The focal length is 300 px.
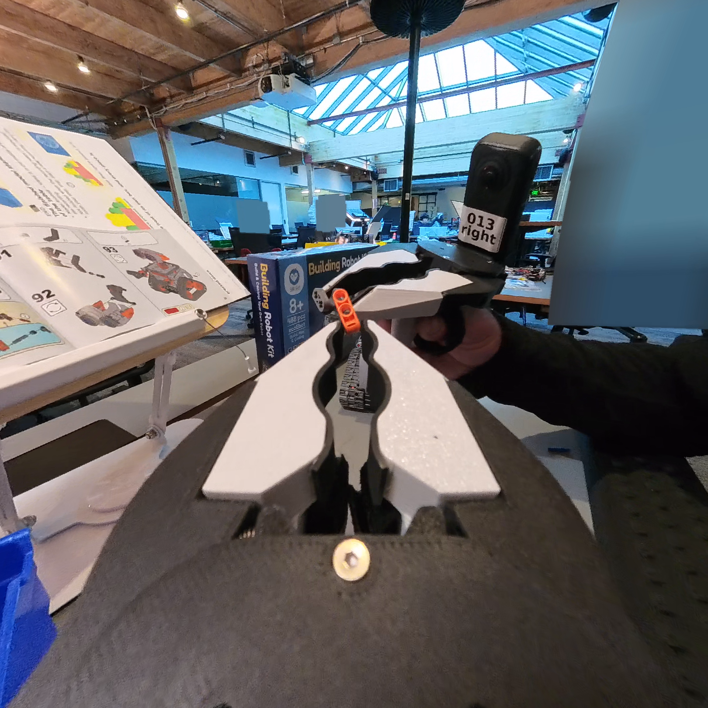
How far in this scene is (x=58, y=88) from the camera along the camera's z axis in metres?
4.882

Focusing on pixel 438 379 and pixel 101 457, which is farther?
pixel 101 457

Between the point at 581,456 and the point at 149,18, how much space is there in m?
5.862

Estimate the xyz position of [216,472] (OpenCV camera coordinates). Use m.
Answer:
(-0.031, 0.027, 0.067)

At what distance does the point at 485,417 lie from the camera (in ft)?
0.267

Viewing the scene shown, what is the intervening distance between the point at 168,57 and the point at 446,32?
3.860 m

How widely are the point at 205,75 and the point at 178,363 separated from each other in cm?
497.7

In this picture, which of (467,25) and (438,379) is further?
(467,25)

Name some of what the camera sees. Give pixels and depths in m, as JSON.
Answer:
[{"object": "grey connector", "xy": [320, 298], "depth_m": 0.162}, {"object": "blue kit box", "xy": [283, 306], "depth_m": 0.427}, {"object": "small orange two-hole beam", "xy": [346, 309], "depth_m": 0.150}, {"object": "tilted stand", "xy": [44, 380], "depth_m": 0.199}]

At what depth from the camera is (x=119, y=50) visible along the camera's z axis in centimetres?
411.8

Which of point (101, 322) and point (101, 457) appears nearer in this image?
point (101, 322)

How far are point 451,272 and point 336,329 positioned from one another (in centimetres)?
14.1

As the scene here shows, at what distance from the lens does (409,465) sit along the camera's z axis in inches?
2.71

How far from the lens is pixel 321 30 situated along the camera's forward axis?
3.863 m

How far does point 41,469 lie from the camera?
0.353m

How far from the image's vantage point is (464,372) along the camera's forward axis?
10.90 inches

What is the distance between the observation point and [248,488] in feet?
0.210

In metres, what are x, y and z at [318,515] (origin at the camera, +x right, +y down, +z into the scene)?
(-0.033, 0.149, 0.273)
